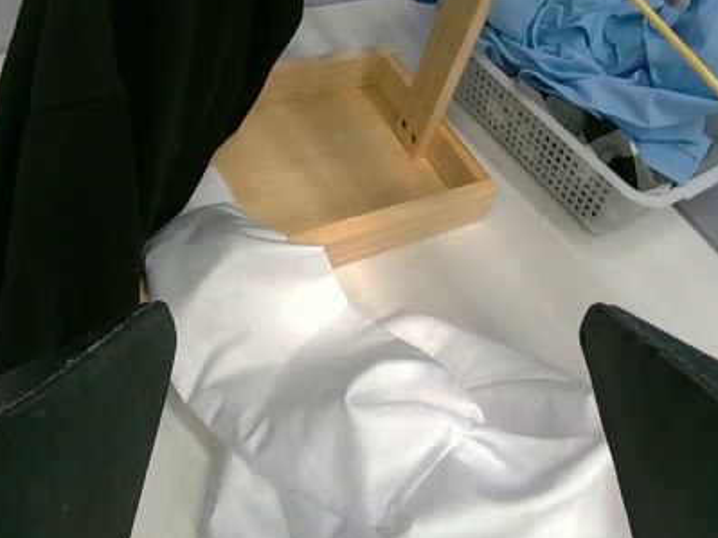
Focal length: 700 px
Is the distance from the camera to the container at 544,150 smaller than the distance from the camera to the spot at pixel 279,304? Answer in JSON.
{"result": false}
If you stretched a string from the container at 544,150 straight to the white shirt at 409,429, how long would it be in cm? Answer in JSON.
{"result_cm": 39.5}
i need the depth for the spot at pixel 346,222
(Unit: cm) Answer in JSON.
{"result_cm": 63.9}
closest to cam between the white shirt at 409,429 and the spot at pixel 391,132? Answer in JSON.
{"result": "white shirt at 409,429"}
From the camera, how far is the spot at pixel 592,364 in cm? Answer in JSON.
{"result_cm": 15.1}
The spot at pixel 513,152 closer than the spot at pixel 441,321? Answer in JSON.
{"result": false}
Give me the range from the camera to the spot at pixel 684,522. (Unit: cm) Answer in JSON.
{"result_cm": 10.5}
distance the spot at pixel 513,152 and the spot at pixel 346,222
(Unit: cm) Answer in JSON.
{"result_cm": 26.2}
